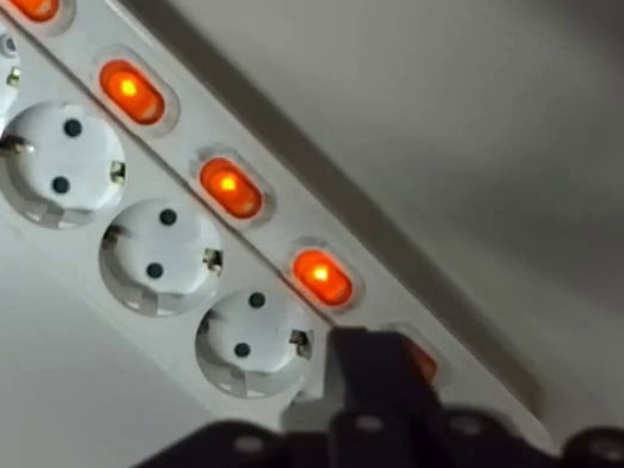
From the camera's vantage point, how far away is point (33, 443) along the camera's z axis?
32.0 cm

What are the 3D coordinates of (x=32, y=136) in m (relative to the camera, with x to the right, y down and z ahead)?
(-0.088, -0.031, 0.267)

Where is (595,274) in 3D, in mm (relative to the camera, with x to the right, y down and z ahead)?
(102, 15, 331)

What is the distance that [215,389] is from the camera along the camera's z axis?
285mm

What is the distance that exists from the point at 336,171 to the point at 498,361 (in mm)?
97

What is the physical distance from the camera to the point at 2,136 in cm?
26.1

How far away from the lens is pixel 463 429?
129mm

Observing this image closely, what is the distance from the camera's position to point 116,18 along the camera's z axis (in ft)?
0.847

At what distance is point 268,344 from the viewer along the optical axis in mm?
295

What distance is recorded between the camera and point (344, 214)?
1.021ft

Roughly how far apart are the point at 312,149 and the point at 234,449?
0.197 meters

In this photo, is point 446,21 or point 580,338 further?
point 580,338

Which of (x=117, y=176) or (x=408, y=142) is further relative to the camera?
(x=408, y=142)

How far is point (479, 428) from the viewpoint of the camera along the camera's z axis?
129 mm

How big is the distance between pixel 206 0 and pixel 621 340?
198mm

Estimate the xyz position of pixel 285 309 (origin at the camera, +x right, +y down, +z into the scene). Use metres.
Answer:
(-0.009, 0.025, 0.290)

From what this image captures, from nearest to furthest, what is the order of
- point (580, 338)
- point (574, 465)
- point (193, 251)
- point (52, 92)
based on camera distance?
point (574, 465), point (52, 92), point (193, 251), point (580, 338)

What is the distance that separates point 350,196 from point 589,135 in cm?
8.5

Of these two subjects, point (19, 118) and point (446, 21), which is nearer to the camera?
point (19, 118)

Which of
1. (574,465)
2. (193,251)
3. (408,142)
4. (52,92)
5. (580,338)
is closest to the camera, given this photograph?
(574,465)

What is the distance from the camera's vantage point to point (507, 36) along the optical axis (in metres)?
0.304

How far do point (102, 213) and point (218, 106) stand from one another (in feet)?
0.163
